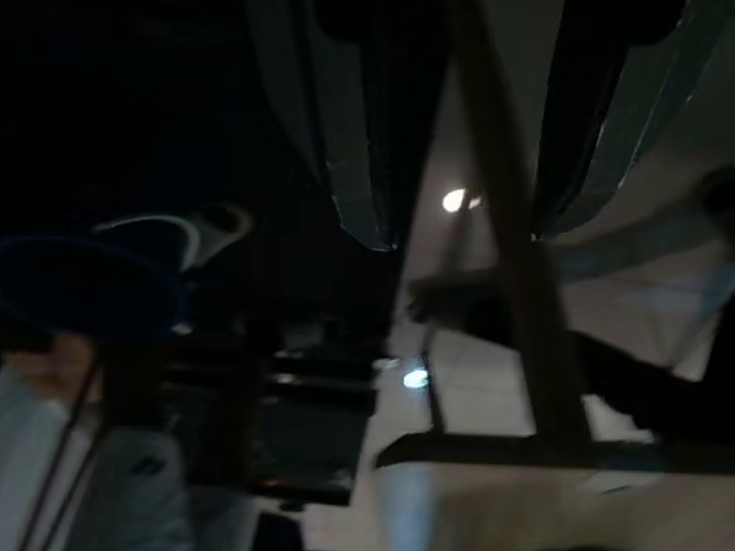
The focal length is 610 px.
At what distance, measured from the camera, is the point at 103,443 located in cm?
94.7

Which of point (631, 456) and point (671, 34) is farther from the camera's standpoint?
point (631, 456)

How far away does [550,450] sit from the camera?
303 millimetres

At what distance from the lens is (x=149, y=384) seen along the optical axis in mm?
1076

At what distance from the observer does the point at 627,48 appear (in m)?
0.065

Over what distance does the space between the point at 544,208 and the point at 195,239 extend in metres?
1.033

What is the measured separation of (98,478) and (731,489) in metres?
0.871

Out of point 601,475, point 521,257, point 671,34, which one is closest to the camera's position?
point 671,34

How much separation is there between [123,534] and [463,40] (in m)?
0.809

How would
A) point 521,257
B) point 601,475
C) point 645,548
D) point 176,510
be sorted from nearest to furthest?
point 601,475 < point 645,548 < point 521,257 < point 176,510

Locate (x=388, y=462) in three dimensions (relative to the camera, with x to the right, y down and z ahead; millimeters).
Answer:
(10, 94, 303)

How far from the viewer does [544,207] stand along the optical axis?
9.7 centimetres

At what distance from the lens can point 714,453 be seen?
304 millimetres

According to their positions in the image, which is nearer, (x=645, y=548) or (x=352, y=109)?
(x=352, y=109)

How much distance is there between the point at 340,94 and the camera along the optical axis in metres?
0.073

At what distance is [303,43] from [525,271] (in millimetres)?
460

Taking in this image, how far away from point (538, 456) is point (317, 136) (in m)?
0.263

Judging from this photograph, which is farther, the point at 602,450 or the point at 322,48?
the point at 602,450

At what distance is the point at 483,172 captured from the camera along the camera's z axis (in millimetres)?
568

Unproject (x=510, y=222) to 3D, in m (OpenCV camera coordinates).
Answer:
(0.123, -0.045, 0.528)

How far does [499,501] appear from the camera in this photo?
1.108 ft

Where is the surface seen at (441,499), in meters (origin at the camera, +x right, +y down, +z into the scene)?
(0.041, 0.126, 0.335)

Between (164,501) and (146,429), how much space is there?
0.384 feet
